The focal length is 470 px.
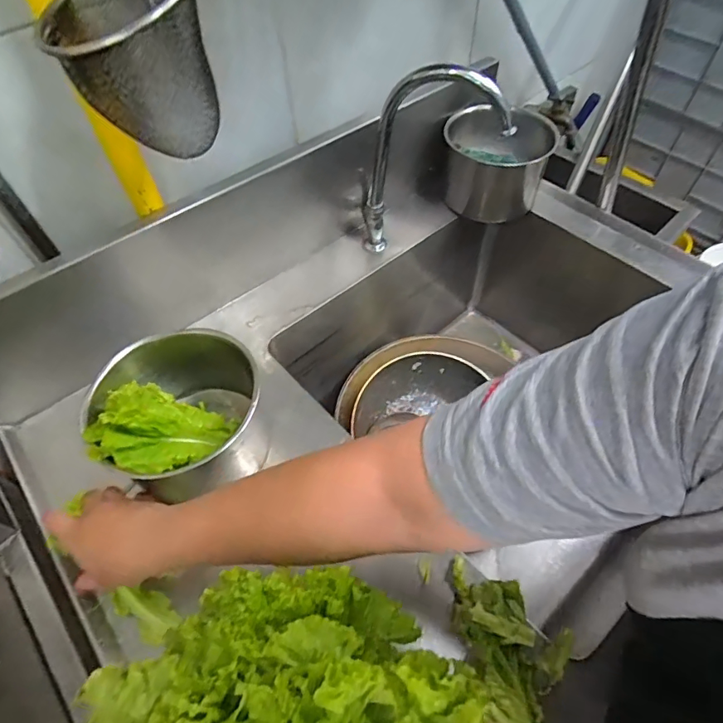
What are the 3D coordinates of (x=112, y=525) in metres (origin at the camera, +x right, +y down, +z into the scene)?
(-0.214, 0.140, 0.403)

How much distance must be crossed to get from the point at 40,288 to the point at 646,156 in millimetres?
1614

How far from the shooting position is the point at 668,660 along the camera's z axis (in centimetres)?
31.6

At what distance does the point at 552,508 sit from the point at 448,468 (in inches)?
2.42

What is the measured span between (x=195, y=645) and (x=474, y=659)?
0.245 meters

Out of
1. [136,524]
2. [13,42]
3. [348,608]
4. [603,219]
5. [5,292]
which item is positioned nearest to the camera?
[348,608]

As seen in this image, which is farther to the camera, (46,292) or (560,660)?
(46,292)

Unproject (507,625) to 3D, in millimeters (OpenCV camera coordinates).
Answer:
(134, 241, 430)

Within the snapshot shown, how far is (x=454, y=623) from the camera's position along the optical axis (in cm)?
44.1

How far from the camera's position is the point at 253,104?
625mm

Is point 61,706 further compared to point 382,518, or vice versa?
point 61,706

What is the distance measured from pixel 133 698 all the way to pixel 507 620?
316mm

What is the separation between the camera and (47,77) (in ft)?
1.539

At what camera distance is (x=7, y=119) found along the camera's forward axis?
46.3 cm

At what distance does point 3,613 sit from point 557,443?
0.608 metres

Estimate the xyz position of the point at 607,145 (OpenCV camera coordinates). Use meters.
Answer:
(0.746, -0.655, 1.426)

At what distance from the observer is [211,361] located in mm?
560

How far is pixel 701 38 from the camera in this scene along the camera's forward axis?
118.7cm

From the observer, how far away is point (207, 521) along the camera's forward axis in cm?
35.4

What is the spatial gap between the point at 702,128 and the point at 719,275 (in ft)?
4.683

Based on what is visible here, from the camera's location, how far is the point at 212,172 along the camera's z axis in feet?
2.005

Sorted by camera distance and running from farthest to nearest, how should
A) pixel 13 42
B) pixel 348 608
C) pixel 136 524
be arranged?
pixel 13 42 > pixel 136 524 > pixel 348 608
